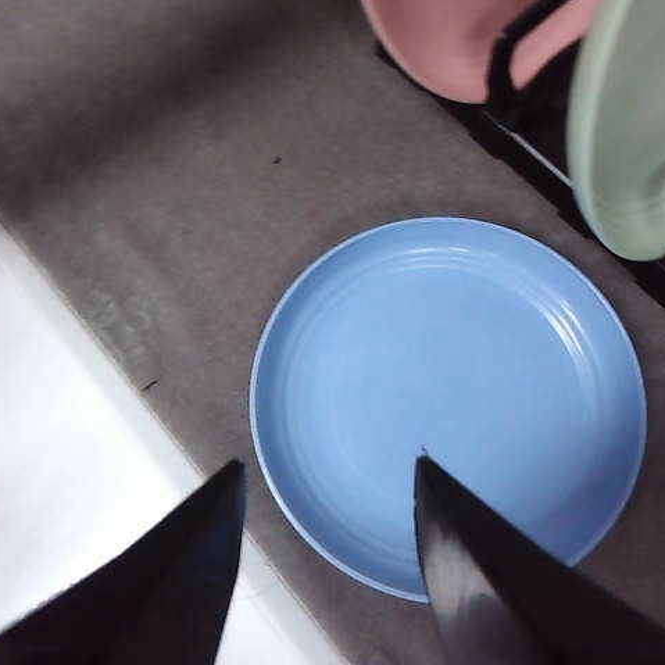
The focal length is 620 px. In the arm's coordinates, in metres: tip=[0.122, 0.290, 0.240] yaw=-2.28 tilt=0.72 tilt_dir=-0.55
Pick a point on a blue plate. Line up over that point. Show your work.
Blue plate: pixel (447, 401)
Spot straight below the gripper: (377, 522)
Gap right in the picture ≈ 0.040 m
Gap up in the picture ≈ 0.063 m
Picture right, in the arm's axes = (cos(yaw), sin(yaw)) = (cos(-2.28), sin(-2.28)) = (-0.651, -0.759)
Picture up, in the arm's axes = (-sin(yaw), cos(yaw)) = (0.759, -0.651)
Move = gap right · picture right + gap up · picture up = 0.040 · (-0.651, -0.759) + 0.063 · (0.759, -0.651) = (0.022, -0.071) m
New position = tip + move = (0.122, 0.290) + (0.022, -0.071) = (0.144, 0.219) m
Distance to move = √(0.022² + (-0.071)²) = 0.074 m
Lined up to begin with (within 0.02 m)? 0.074 ≥ 0.02, so no
